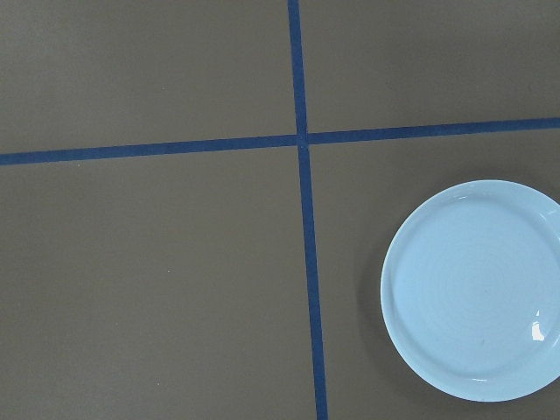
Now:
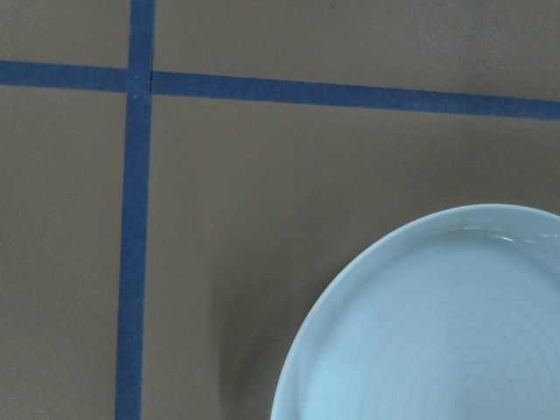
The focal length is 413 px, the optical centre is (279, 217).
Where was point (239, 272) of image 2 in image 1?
[359, 226]
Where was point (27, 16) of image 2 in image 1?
[249, 116]
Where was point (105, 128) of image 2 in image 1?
[289, 164]
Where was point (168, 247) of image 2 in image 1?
[324, 217]
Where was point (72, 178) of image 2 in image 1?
[277, 189]
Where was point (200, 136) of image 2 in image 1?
[334, 162]
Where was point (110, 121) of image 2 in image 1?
[291, 160]
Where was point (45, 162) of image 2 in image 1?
[265, 183]
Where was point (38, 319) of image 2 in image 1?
[270, 255]
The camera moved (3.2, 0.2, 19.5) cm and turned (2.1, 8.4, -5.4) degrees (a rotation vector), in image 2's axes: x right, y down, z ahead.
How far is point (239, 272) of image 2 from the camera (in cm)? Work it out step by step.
In image 1: (359, 226)
Lens distortion: small
Without the rotation = (359, 226) rotated by (-2.1, -8.4, 5.4) degrees = (296, 245)
Shift in x = 296 − 239 = 57 px
Pixels from centre = 296 − 279 = 17 px
Depth = (focal length × move right − pixels from centre × move ahead) ÷ shift = (413 × 3.2 − 17 × 19.5) ÷ 57 = (1321.6 − 331.5) ÷ 57 = 990.1 ÷ 57 = 17.4 cm
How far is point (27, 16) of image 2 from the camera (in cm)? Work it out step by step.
In image 1: (249, 116)
Lens distortion: small
Without the rotation = (249, 116) rotated by (-2.1, -8.4, 5.4) degrees = (197, 125)
Shift in x = 197 − 27 = 170 px
Pixels from centre = 197 − 279 = -82 px
Depth = (focal length × move right − pixels from centre × move ahead) ÷ shift = (413 × 3.2 − (-82) × 19.5) ÷ 170 = (1321.6 − (-1599)) ÷ 170 = 2920.6 ÷ 170 = 17.2 cm
